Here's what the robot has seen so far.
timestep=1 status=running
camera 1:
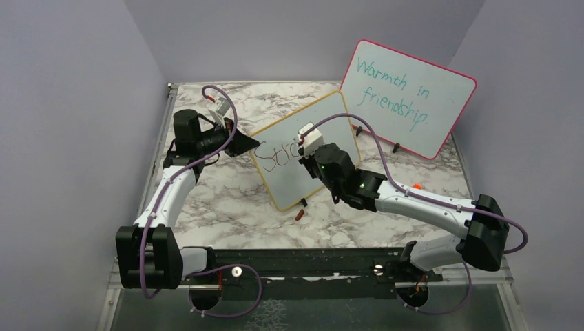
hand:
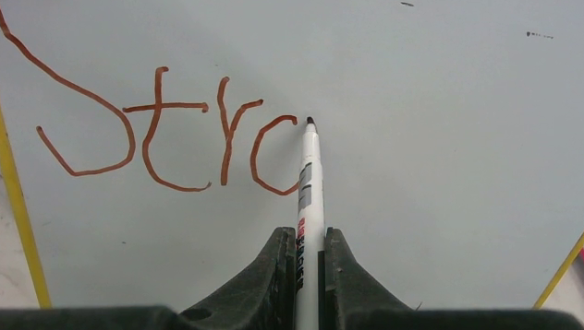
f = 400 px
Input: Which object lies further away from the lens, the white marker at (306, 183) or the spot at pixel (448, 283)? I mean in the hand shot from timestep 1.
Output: spot at pixel (448, 283)
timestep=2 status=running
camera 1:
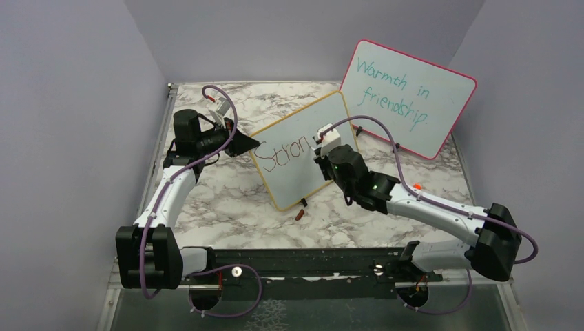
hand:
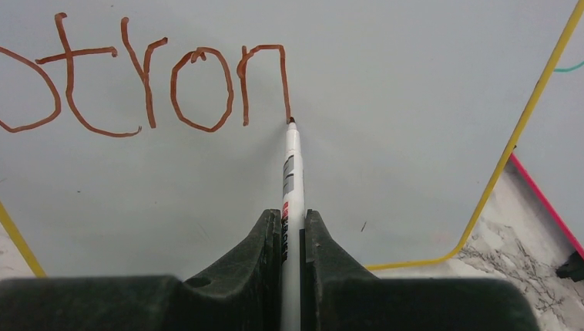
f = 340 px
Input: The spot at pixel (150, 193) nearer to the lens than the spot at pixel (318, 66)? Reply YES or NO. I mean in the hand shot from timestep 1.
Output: NO
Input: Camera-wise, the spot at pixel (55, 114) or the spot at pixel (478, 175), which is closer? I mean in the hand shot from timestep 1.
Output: spot at pixel (55, 114)
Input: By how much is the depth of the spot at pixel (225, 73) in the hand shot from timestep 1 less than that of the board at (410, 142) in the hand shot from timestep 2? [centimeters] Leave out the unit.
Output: 4
